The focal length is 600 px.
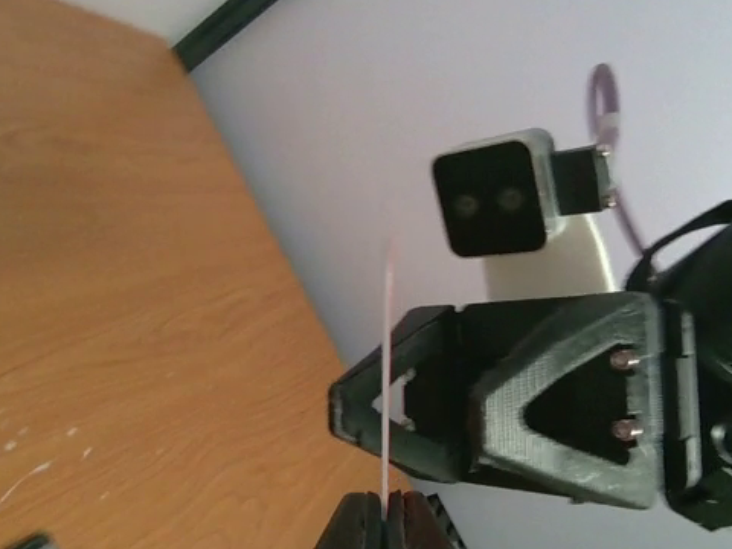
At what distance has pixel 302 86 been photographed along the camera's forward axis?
84.3 cm

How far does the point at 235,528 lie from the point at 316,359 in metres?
0.283

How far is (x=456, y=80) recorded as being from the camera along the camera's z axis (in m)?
0.777

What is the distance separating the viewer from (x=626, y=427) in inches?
6.89

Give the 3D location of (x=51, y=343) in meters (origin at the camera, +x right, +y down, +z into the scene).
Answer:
(-0.230, 0.051, 0.432)

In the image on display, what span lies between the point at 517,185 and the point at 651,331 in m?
0.069

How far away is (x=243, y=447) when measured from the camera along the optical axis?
0.552m

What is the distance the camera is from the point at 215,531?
1.549 ft

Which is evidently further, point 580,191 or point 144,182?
point 144,182

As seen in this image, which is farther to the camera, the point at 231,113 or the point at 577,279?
the point at 231,113

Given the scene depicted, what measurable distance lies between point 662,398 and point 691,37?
638 mm

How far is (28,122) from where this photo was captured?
1.722 feet

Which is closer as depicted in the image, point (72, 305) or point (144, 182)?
point (72, 305)

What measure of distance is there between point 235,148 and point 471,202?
714 mm

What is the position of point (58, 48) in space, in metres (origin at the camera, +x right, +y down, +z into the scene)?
(-0.310, -0.228, 0.615)

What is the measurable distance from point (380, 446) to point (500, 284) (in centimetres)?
9.4

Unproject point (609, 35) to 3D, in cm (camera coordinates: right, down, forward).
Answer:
(28.7, -28.0, 71.3)

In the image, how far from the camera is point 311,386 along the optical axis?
2.327 feet

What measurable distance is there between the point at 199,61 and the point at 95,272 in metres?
0.487

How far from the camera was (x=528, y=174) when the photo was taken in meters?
0.212

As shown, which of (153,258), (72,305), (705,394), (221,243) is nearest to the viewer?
(705,394)

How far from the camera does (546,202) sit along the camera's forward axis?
0.698ft

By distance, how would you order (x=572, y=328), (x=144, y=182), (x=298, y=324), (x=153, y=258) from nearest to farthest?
1. (x=572, y=328)
2. (x=153, y=258)
3. (x=144, y=182)
4. (x=298, y=324)
